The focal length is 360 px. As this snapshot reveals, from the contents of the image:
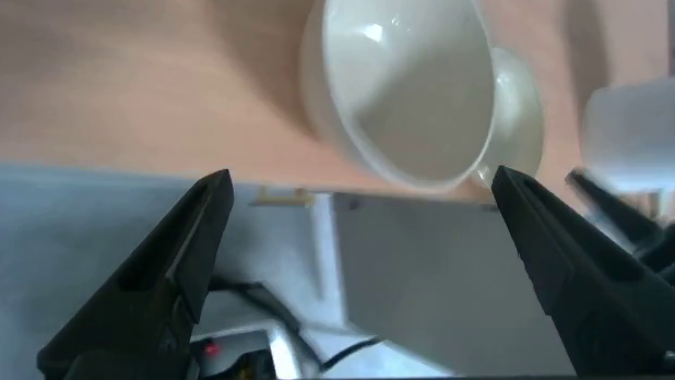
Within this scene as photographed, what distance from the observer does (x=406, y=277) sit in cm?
81.8

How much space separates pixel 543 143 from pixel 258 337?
26.50 inches

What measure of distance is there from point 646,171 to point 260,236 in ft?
2.874

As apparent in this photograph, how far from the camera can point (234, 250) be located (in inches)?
39.30

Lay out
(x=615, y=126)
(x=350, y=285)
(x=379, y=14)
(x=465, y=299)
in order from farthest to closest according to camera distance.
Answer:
(x=350, y=285)
(x=465, y=299)
(x=615, y=126)
(x=379, y=14)

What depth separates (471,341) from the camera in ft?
2.251

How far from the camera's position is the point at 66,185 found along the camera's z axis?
766mm

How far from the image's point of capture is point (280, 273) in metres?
1.092

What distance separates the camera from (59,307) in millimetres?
773

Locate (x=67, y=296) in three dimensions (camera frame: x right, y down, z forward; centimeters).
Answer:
(-60.2, 23.7, 77.9)

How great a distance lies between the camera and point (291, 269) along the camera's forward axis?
1.116 m

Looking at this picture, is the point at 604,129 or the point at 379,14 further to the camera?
the point at 604,129

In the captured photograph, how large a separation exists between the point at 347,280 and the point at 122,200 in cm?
62.1

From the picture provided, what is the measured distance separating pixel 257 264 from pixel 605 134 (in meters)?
0.877

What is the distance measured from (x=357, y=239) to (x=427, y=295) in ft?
0.834

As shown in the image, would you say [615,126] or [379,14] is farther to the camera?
[615,126]

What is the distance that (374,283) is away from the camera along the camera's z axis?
3.037 feet

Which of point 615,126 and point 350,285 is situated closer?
point 615,126

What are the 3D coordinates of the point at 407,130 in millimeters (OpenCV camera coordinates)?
(52, -44, 264)

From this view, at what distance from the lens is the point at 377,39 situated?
0.882 feet

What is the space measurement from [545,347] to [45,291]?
991mm

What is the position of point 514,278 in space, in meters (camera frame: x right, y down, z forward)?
(0.308, 0.155, 0.611)

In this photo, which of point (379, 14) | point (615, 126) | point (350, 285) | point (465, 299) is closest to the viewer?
point (379, 14)
